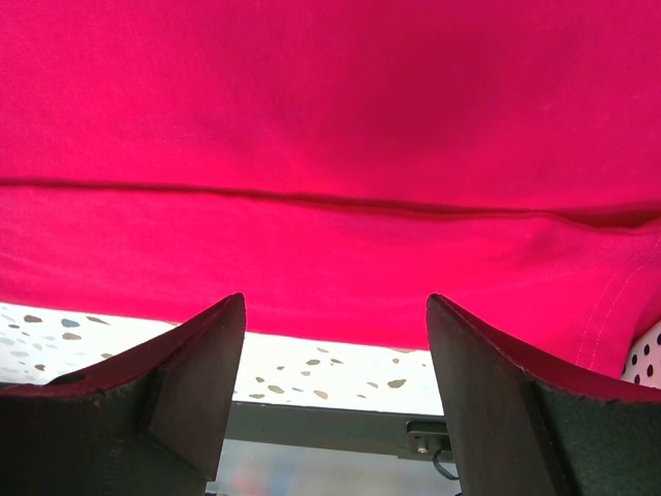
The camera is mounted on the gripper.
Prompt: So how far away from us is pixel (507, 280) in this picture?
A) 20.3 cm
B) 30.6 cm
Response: A)

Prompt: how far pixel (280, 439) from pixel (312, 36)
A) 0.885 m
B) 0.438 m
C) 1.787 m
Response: B)

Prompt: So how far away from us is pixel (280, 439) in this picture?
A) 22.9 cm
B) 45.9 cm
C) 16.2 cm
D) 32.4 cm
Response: B)

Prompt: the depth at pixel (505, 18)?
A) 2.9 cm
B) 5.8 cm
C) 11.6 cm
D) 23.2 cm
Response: C)

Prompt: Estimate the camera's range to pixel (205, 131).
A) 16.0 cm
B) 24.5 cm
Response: A)

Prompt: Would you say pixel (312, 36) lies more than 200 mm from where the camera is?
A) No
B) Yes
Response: A)

